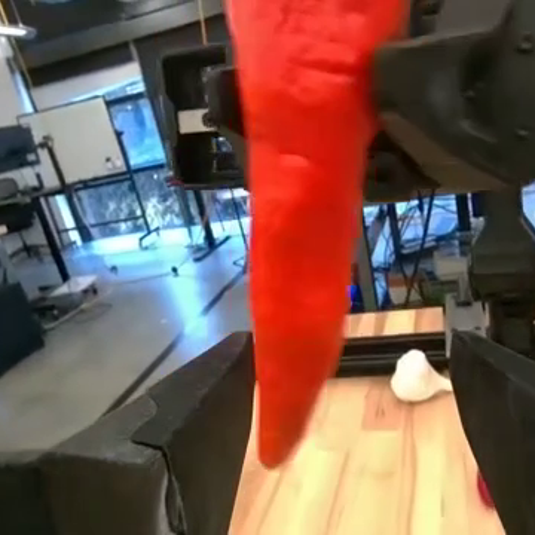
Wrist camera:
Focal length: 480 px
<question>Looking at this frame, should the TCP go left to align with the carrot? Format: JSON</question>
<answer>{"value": true}</answer>
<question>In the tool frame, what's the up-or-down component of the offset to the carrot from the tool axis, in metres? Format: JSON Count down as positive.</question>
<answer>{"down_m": -0.065}</answer>
